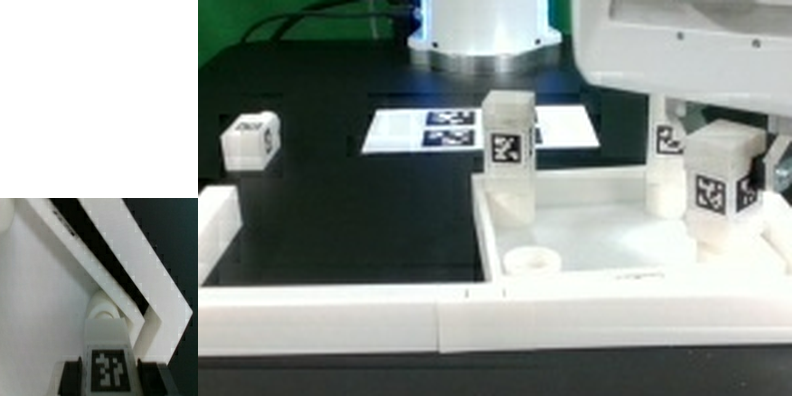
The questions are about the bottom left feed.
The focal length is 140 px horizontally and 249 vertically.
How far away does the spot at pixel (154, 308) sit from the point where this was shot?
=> about 119 millimetres
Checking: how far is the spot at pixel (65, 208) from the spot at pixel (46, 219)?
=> about 25 millimetres
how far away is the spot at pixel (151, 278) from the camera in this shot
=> about 115 millimetres
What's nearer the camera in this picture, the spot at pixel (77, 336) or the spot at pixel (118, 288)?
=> the spot at pixel (118, 288)
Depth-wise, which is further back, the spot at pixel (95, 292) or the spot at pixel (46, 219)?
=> the spot at pixel (95, 292)
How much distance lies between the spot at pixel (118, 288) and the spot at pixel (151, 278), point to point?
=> about 27 millimetres
